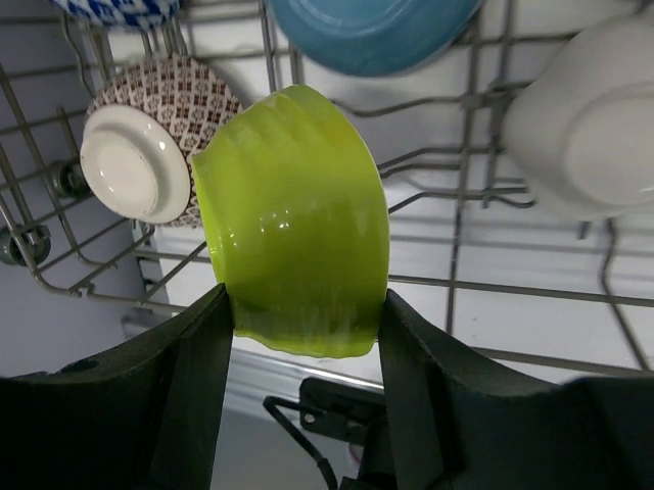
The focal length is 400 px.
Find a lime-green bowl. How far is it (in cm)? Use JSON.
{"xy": [296, 219], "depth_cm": 12.1}
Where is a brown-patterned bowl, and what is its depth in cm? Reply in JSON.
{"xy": [153, 133], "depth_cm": 21.9}
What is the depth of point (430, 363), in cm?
7.9
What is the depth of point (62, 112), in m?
0.276
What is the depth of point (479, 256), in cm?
26.9
